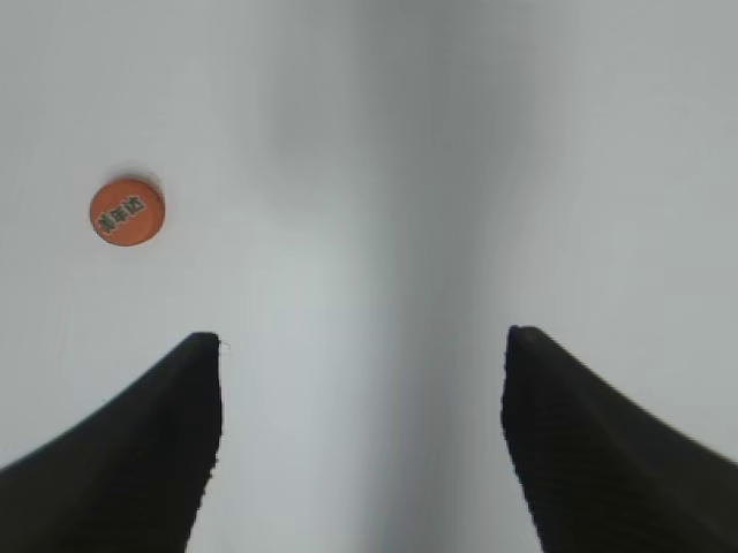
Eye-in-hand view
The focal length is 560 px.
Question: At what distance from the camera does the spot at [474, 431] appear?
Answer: Roughly 28.8 centimetres.

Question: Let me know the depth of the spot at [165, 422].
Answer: Roughly 8.9 centimetres.

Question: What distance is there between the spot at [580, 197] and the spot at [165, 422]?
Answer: Roughly 22.3 centimetres.

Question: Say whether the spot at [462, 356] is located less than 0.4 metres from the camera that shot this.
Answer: Yep.

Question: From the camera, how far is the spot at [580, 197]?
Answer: Roughly 26.3 centimetres.

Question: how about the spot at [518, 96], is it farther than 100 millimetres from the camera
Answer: Yep.

